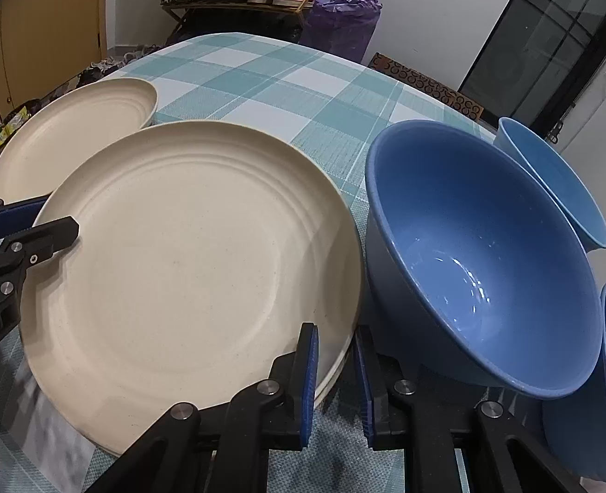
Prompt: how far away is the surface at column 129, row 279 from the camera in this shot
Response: 147 millimetres.

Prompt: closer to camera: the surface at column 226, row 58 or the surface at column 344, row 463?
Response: The surface at column 344, row 463.

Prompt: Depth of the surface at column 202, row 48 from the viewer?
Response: 371 millimetres.

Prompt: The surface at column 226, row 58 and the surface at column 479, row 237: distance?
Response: 414 millimetres.

